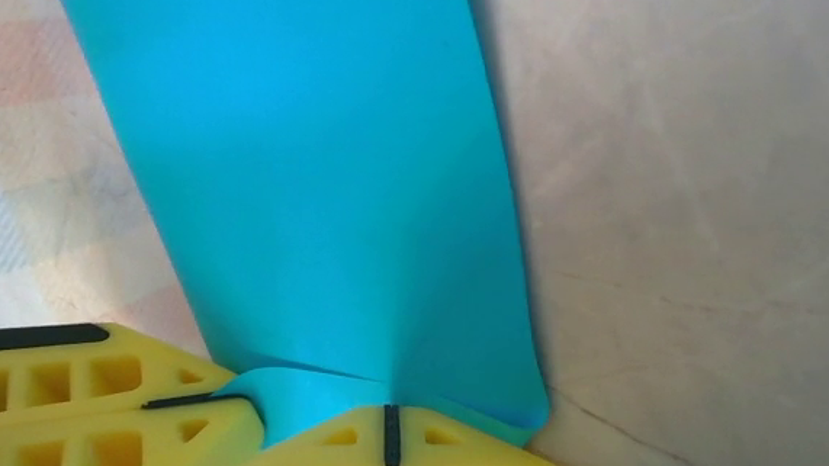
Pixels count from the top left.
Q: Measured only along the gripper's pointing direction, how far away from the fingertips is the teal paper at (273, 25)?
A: 2.1 cm
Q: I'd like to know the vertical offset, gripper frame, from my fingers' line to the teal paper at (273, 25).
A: up: 6.2 cm
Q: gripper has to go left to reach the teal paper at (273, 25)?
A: yes
